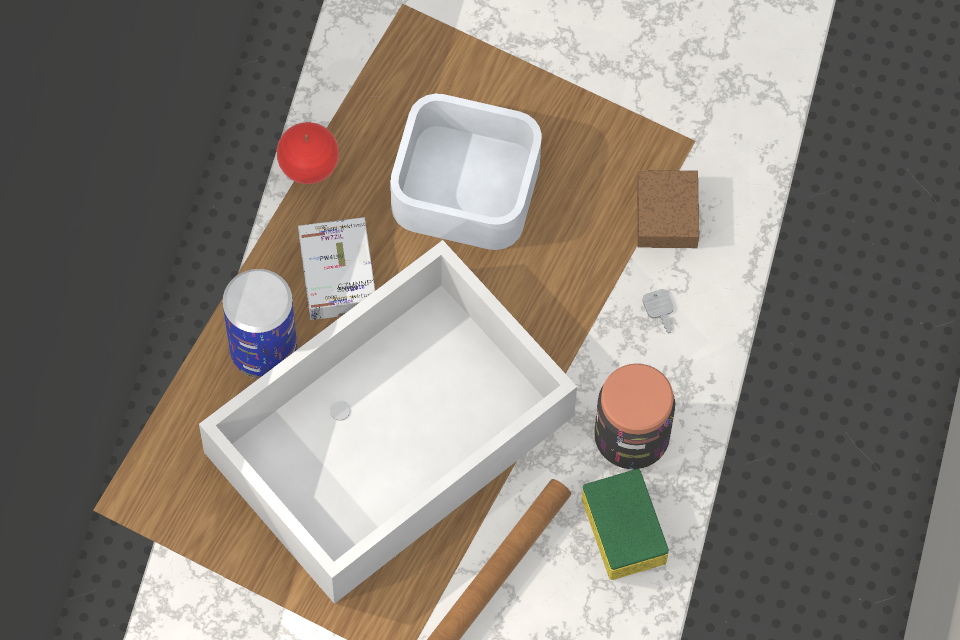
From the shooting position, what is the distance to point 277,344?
3.15m

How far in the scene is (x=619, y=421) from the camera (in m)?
3.09

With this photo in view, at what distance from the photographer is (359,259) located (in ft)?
10.62

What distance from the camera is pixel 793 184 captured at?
4332 millimetres

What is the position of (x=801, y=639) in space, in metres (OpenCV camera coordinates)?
(0.398, 0.396, 4.082)

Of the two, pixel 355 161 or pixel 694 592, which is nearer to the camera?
pixel 355 161

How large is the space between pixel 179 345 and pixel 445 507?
1.16 metres

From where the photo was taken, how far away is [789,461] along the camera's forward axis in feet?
13.70

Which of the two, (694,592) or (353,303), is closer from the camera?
(353,303)

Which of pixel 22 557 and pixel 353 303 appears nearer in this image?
pixel 353 303

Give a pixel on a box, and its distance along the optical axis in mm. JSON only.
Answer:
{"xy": [667, 209], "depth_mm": 3261}

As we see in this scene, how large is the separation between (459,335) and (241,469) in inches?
10.83

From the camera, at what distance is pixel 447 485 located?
3.09 meters

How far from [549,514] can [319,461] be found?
0.23m

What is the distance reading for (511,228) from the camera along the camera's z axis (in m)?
3.24

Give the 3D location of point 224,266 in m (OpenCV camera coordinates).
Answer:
(-0.332, -0.069, 4.276)

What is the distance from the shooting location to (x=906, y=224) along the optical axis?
14.143 feet

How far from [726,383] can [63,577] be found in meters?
1.15
